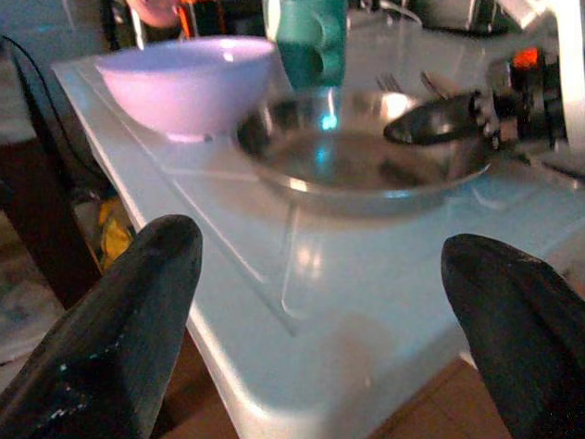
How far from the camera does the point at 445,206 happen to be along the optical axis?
0.210 meters

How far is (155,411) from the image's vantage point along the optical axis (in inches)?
2.95

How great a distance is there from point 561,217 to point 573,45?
8.5cm

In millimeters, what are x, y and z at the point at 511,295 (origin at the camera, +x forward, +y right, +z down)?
(71, 42, 15)

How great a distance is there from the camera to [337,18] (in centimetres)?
32.6

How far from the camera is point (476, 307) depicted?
0.275 feet

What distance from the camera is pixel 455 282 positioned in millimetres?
92

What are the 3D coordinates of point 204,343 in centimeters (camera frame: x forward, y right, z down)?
(15.6, -3.6, 5.1)

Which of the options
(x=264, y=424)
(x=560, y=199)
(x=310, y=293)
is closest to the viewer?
(x=264, y=424)

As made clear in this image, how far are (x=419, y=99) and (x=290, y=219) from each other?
0.147 meters

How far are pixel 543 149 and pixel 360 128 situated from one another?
127 mm

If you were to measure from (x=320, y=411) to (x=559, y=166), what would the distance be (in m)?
0.224

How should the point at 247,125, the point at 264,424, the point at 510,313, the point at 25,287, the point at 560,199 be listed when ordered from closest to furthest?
the point at 510,313 < the point at 264,424 < the point at 560,199 < the point at 247,125 < the point at 25,287

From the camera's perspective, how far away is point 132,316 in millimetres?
62

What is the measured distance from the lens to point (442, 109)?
0.238 metres

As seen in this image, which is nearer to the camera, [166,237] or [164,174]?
[166,237]

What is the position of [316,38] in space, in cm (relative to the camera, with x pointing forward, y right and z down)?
(33.1, 2.1, -16.0)

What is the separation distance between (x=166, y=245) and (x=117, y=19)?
840 millimetres

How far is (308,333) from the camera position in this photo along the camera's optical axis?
145mm

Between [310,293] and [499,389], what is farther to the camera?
[310,293]

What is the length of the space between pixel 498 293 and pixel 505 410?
0.075ft

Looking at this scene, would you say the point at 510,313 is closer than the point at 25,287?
Yes

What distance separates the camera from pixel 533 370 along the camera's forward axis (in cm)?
6.5
